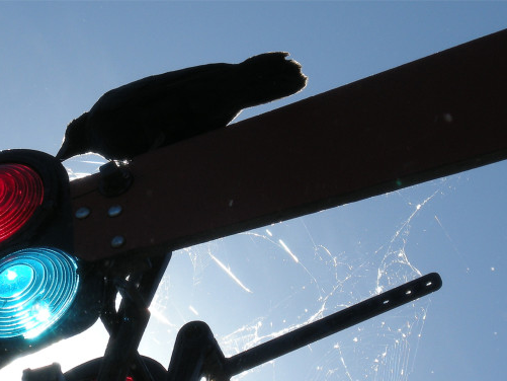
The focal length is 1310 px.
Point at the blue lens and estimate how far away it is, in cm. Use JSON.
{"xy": [22, 294], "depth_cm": 207.4}
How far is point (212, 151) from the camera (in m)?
2.209
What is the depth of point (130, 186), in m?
2.206
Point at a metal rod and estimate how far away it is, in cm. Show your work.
Pixel: (332, 323)
Edges: (223, 368), (439, 279)
Apparent size = √((439 − 223)² + (368 − 279)²) = 234 px
Real size ≈ 41.0 cm
Depth = focal length × real size ÷ apparent size = 1310 × 41.0 ÷ 234 = 229.5 cm
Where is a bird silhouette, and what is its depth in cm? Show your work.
Pixel: (179, 104)
Edges: (62, 143), (299, 66)
Apparent size = √((299 − 62)² + (143 − 66)²) = 249 px
Real size ≈ 45.1 cm
Depth = focal length × real size ÷ apparent size = 1310 × 45.1 ÷ 249 = 237.3 cm
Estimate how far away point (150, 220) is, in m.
2.147
